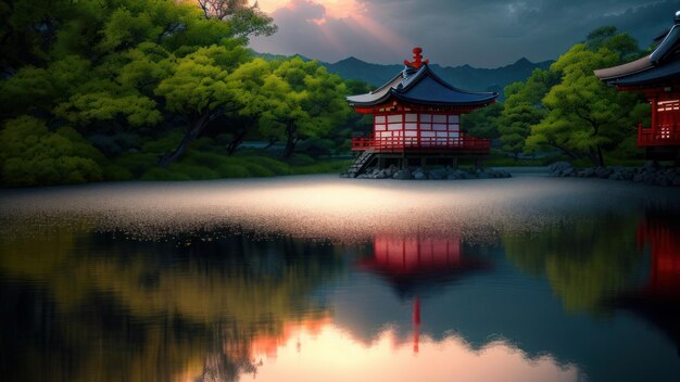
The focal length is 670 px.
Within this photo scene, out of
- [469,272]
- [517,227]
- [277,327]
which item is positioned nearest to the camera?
[277,327]

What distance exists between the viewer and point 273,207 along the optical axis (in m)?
25.0

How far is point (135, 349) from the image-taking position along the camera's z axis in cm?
702

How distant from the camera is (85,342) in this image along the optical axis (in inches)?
287

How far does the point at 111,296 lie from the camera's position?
31.6ft

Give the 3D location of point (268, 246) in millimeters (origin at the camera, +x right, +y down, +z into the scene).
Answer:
(-1588, 1248, 14852)

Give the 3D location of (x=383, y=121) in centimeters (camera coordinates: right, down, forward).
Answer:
(349, -556, 5284)

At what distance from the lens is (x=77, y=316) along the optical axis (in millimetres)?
8438

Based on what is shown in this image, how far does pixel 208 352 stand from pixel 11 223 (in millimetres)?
15700

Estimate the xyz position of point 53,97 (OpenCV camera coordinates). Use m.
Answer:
(-18.22, -5.98, 42.38)

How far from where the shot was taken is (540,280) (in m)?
10.7

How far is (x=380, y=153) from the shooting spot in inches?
1932

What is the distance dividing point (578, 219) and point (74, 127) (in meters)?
38.6

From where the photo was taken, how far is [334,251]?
14.1 metres

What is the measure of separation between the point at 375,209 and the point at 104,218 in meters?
9.11

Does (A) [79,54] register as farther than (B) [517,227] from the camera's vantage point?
Yes

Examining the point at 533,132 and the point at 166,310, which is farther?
the point at 533,132

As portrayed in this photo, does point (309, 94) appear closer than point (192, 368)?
No

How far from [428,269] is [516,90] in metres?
69.3

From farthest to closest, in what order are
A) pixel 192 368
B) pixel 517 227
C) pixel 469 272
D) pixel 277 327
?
pixel 517 227 > pixel 469 272 > pixel 277 327 > pixel 192 368

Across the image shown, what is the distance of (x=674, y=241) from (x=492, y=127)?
5963 cm

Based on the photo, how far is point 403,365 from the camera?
256 inches

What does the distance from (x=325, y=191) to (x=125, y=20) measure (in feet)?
69.5
